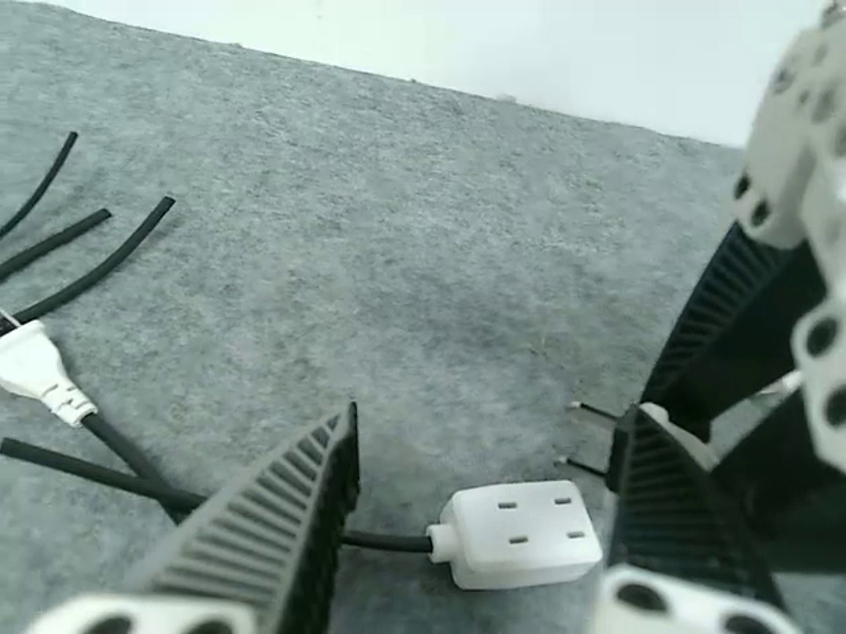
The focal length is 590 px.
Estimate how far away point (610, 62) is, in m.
0.444
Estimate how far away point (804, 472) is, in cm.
8.6
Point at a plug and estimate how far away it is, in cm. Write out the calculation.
Pixel: (504, 535)
Edge pixels: (432, 544), (593, 526)
Apparent size = sqrt((593 - 432)^2 + (544 - 526)^2) = 162 px
True size: about 5.5 cm
Distance = focal length * true size / apparent size = 590 * 5.5 / 162 = 20.0 cm
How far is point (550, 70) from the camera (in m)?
0.443
